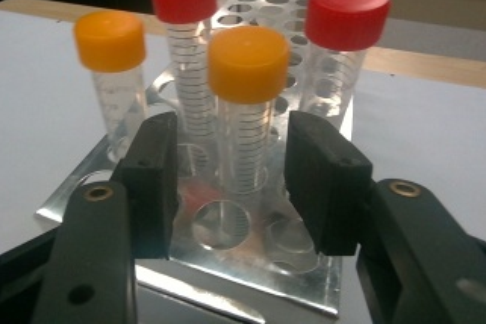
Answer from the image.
Determine the physical width of the orange cap @ column 109, row 31. Tell me briefly. -> roughly 19 millimeters
